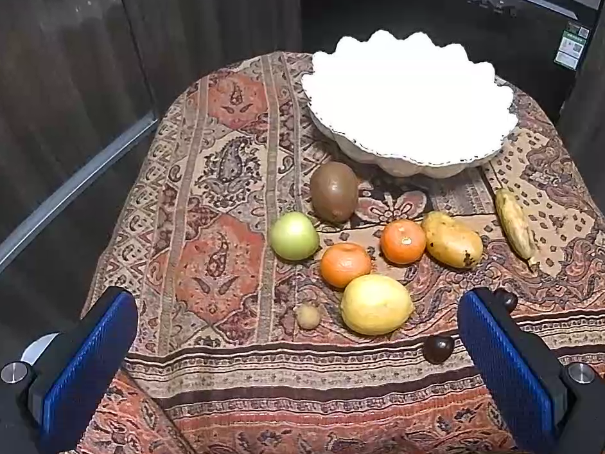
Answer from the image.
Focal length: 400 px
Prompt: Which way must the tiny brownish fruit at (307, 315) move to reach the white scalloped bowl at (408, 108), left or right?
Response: right

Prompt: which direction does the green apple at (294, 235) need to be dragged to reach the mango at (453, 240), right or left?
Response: right

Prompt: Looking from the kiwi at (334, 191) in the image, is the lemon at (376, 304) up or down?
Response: down

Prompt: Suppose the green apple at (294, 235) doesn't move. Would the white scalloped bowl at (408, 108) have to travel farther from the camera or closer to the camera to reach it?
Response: closer

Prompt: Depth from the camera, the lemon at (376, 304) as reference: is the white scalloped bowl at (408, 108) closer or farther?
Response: farther

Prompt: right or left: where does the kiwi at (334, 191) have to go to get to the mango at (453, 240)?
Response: right

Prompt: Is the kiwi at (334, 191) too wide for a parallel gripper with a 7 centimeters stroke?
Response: No.

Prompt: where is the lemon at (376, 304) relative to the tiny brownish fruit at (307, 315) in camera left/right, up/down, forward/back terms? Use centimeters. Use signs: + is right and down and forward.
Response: 5.7, -1.7, -2.4

